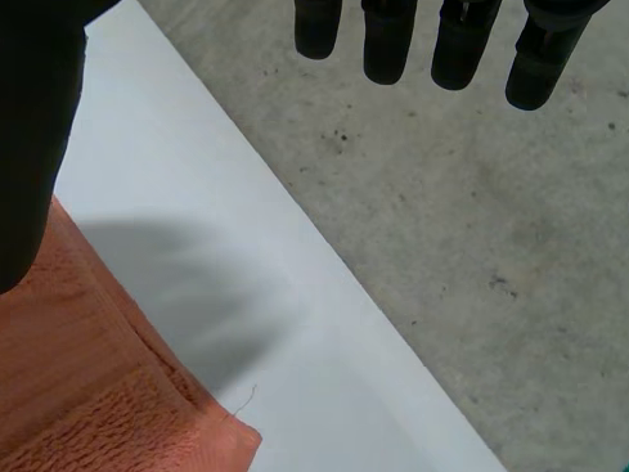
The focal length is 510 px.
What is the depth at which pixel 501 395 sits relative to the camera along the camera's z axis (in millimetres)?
509

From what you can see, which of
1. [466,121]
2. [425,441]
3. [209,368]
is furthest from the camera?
[466,121]

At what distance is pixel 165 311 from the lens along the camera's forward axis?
203mm

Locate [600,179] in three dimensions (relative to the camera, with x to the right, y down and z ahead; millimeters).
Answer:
(244, -48, 444)

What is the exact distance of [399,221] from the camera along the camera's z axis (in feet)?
1.65

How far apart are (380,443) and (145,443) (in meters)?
0.17

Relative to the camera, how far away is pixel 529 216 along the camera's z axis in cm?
46.8

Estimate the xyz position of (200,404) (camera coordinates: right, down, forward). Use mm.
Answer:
(-42, 61, 180)

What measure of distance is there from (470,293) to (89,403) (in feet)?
1.36

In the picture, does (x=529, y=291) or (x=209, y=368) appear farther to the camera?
(x=529, y=291)

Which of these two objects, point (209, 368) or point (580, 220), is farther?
point (580, 220)

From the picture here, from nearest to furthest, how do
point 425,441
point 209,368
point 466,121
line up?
point 209,368 → point 425,441 → point 466,121

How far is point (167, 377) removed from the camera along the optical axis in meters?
0.18

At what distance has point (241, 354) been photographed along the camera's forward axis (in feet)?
0.75

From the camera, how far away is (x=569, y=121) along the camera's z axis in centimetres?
44.3

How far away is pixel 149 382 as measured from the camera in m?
0.17

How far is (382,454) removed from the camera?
28.1 centimetres

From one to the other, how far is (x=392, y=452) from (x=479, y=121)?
1.007ft

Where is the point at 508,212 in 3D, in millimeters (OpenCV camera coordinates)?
(178, -21, 473)

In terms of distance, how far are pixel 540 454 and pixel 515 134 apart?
32.1cm

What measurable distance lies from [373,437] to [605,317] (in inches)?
11.60

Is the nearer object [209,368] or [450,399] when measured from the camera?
[209,368]

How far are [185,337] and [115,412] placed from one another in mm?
57
